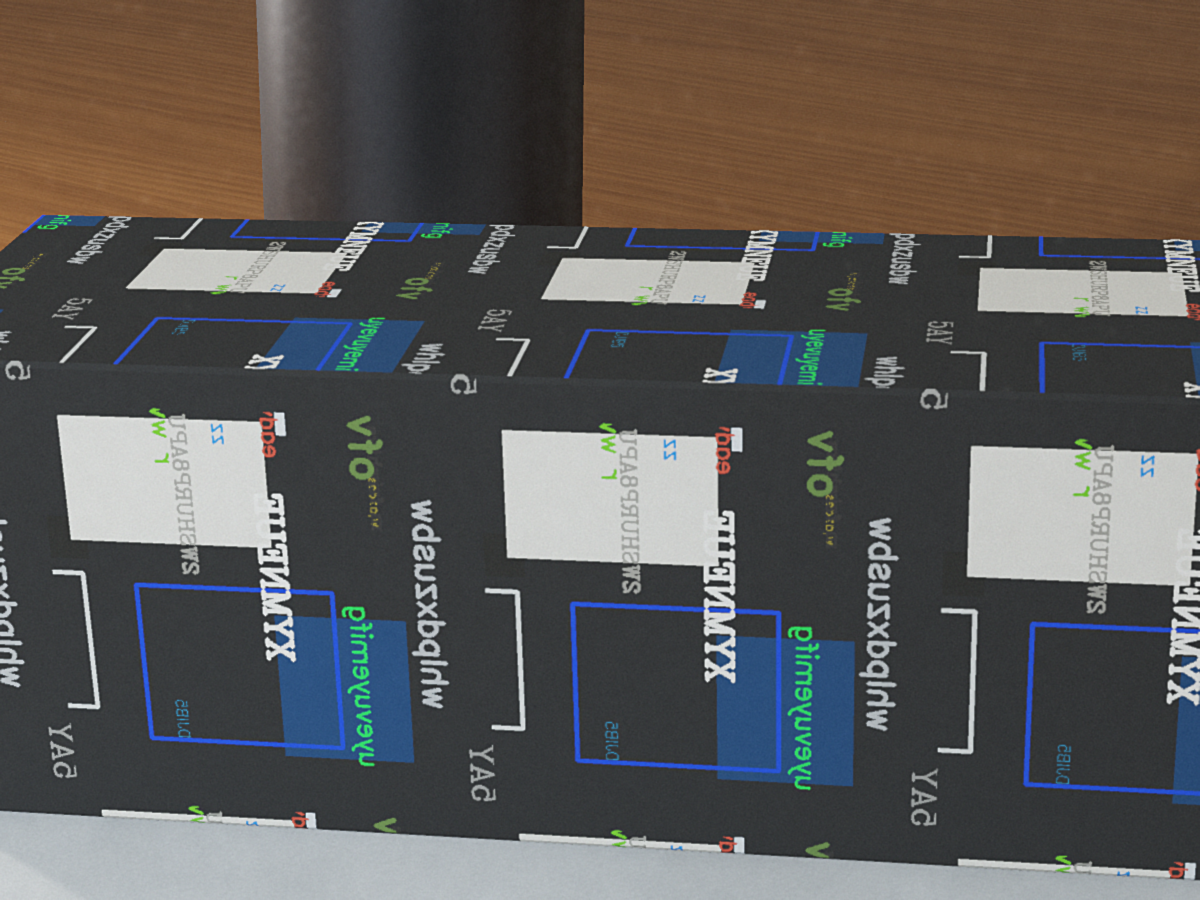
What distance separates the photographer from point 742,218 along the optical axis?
1223mm

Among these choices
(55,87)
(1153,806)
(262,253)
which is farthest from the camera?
(55,87)

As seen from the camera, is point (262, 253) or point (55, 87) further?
point (55, 87)

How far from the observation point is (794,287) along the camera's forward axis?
409 millimetres

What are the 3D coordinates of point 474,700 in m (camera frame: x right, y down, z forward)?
(-0.019, 0.038, 0.396)

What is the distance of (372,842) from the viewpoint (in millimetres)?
407

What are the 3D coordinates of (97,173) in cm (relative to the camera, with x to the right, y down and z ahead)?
(-25.4, -14.0, 132.0)

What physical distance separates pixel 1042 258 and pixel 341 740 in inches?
5.32

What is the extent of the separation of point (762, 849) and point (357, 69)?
24.2 centimetres

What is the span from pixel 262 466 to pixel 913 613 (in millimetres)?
98

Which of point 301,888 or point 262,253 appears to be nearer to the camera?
point 301,888

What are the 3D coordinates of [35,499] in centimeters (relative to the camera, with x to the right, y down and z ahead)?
(-8.5, 0.7, 39.5)

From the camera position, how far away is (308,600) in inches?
15.52

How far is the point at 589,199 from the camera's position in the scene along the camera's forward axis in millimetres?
1257

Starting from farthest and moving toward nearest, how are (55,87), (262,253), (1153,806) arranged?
(55,87)
(262,253)
(1153,806)

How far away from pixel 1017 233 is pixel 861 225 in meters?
0.072

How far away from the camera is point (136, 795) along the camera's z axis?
0.412 meters

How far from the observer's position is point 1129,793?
15.18 inches

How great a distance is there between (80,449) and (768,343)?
0.341 feet

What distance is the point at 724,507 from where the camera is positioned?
378 millimetres

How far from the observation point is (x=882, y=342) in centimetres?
38.5

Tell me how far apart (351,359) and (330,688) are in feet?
0.172

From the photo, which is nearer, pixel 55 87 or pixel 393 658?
pixel 393 658
